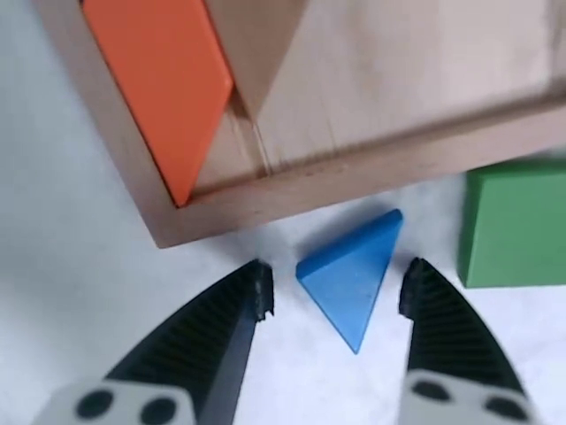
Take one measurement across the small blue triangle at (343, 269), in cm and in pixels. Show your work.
True size ~ 2.4 cm
Endpoints: (306, 256), (381, 283)
Size in pixels = sqrt((381 - 306)**2 + (283 - 256)**2) = 80 px
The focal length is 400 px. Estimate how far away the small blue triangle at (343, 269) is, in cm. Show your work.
Distance from the camera = focal length * true size / size in pixels = 400 * 2.4 / 80 = 12.0 cm
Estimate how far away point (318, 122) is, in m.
0.107
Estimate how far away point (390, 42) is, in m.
0.100
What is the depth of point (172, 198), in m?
0.108
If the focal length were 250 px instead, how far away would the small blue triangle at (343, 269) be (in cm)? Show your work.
Distance from the camera = focal length * true size / size in pixels = 250 * 2.4 / 80 = 7.5 cm
